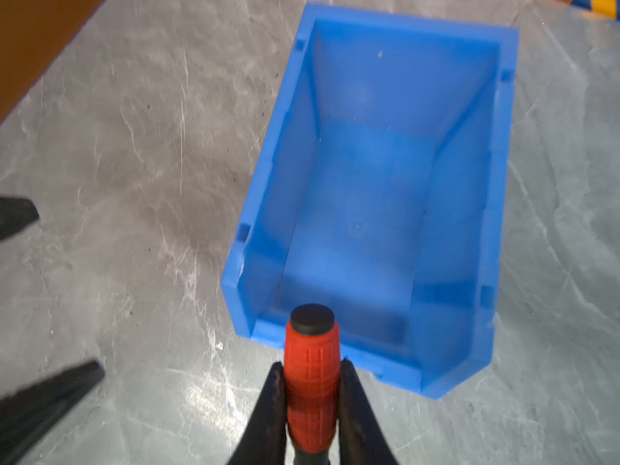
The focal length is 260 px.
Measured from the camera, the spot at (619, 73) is 27cm away.
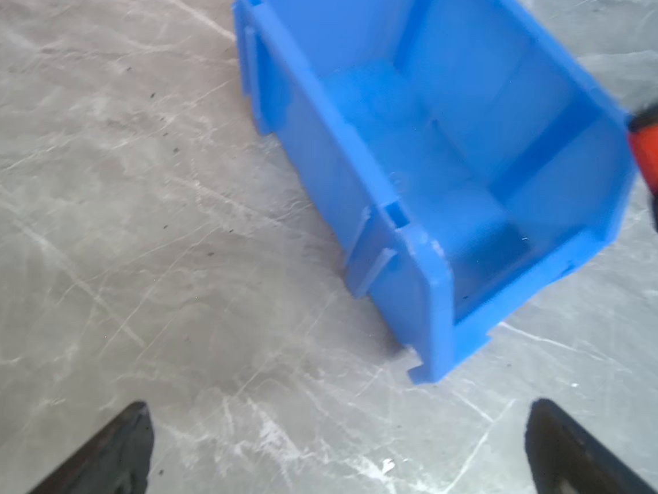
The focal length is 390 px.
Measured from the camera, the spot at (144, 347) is 24cm away.
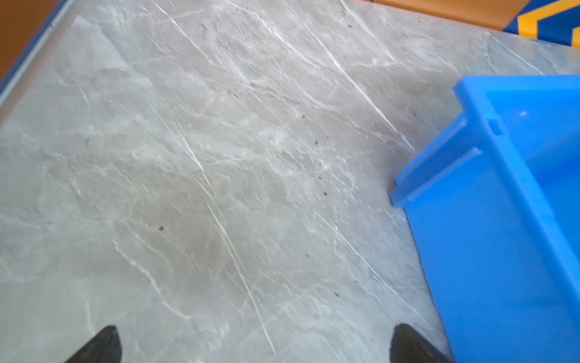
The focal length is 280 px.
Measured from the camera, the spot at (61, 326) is 18cm away.
